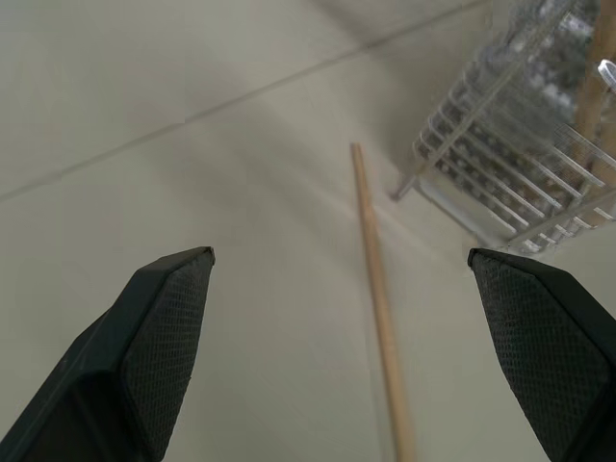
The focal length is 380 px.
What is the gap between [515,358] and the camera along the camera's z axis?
0.081 m

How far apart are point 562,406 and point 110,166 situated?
7.77 inches

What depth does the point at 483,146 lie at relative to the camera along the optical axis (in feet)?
0.506

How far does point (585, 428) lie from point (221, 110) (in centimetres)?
19.8

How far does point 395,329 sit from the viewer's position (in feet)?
0.573

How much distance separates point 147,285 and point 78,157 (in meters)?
0.150

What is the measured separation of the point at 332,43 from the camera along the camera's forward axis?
0.233m

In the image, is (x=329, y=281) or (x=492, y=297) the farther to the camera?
(x=329, y=281)

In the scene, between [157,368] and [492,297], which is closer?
[157,368]

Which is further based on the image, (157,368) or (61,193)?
(61,193)

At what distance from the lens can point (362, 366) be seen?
0.549ft

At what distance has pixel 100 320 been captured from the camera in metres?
0.066

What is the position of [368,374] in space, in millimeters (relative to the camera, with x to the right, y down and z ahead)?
(26, 61, 166)

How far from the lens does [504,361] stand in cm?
8.5

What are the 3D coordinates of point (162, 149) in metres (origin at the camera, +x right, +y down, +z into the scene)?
(-0.074, -0.043, 0.194)

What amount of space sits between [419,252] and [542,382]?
0.122 meters

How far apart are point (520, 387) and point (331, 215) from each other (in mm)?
125

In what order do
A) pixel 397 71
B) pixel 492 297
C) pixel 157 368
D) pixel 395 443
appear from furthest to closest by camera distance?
1. pixel 397 71
2. pixel 395 443
3. pixel 492 297
4. pixel 157 368

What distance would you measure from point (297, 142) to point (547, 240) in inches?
5.12

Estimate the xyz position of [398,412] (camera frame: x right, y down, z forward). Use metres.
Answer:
(0.039, 0.076, 0.162)

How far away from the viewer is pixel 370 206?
197 millimetres

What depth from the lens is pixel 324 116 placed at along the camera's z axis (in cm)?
21.3

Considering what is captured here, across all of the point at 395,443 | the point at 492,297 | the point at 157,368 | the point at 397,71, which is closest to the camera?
the point at 157,368
